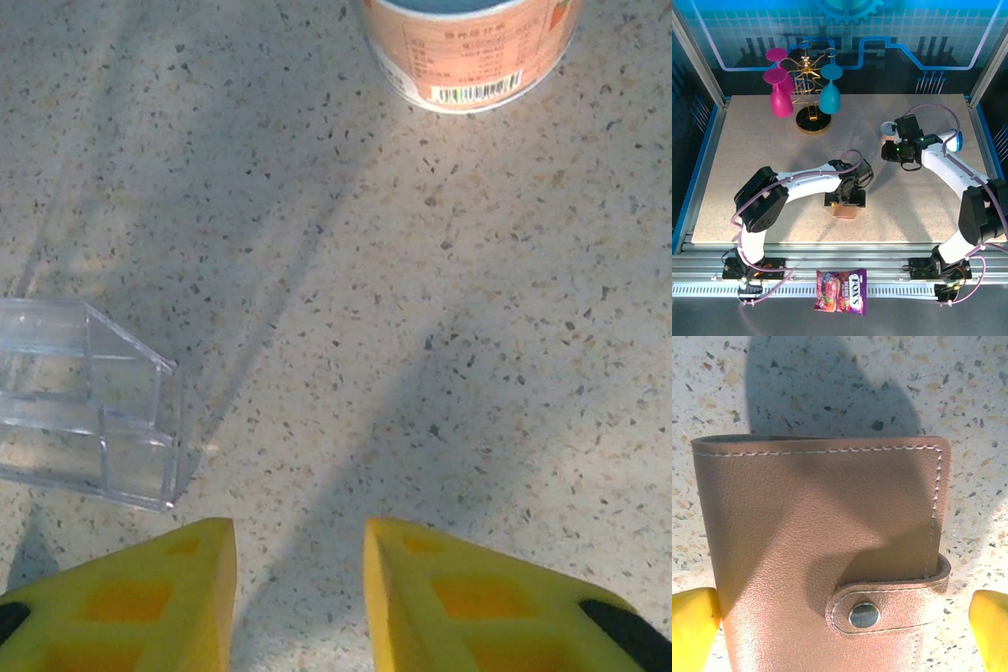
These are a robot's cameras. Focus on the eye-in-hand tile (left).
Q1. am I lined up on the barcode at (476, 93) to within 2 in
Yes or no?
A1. No.

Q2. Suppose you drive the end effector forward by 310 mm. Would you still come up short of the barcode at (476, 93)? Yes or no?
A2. No.

